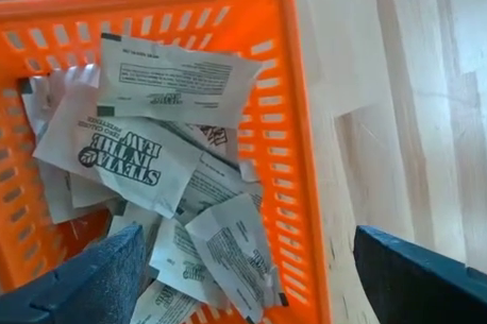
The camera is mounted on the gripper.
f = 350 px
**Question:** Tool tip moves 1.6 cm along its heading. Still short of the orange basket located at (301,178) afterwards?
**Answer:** yes

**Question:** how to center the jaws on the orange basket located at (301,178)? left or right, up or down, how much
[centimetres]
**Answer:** right 2.2; up 0.7

